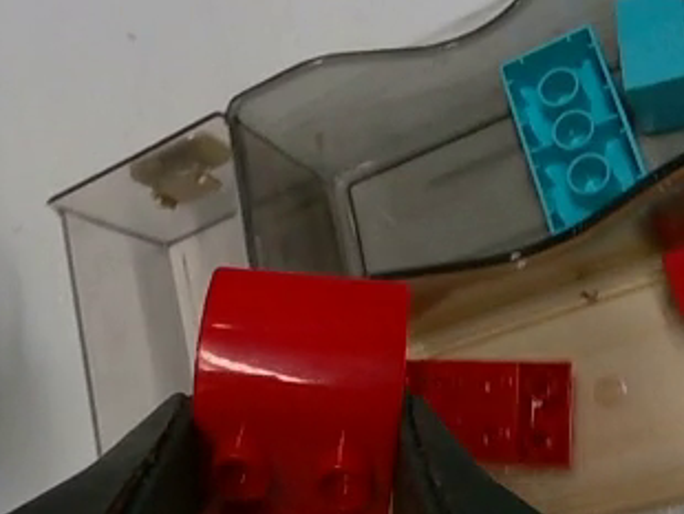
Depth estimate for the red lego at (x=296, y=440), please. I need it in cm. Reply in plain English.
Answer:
The distance from the camera to the red lego at (x=296, y=440) is 12.6 centimetres.
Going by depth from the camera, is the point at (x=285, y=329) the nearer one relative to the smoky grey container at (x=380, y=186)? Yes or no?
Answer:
Yes
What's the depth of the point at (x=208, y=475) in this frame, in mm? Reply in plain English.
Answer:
The depth of the point at (x=208, y=475) is 128 millimetres.
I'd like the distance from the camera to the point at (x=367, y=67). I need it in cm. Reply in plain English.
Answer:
From where the picture was taken, the point at (x=367, y=67) is about 28.2 centimetres away.
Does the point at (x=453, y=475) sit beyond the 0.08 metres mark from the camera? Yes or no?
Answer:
Yes
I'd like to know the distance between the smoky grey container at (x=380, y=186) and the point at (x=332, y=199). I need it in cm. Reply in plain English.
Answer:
The distance separating the smoky grey container at (x=380, y=186) and the point at (x=332, y=199) is roughly 2.0 centimetres.
